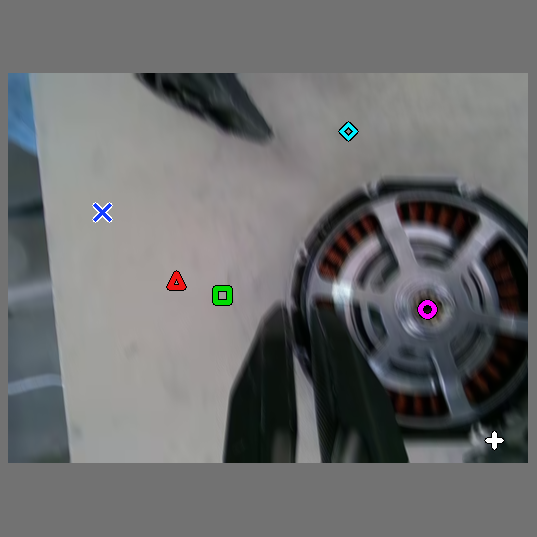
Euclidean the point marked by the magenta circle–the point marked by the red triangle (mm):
103
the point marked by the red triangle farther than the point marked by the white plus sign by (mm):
52
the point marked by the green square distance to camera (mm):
143
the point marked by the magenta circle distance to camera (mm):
100
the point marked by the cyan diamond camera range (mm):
148
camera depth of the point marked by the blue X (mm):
156
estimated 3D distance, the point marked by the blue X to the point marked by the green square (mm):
73
